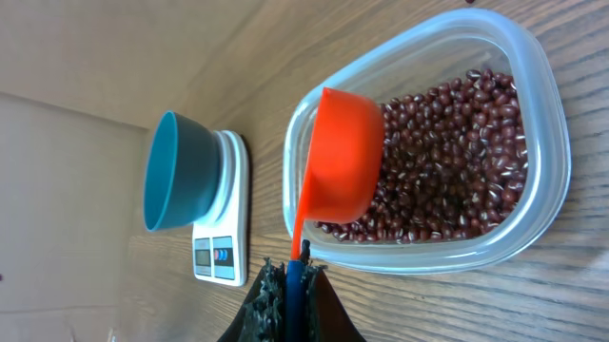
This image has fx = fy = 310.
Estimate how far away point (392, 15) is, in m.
0.273
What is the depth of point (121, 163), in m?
1.110
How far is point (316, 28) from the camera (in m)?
0.366
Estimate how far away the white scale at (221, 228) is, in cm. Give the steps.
Actual span ≈ 20.9 cm
Edges: (219, 282), (222, 131)
Apparent span = √((222 - 219)² + (282 - 131)²) = 151 px
Depth = focal length × actual span / apparent span = 310 × 20.9 / 151 = 42.9 cm
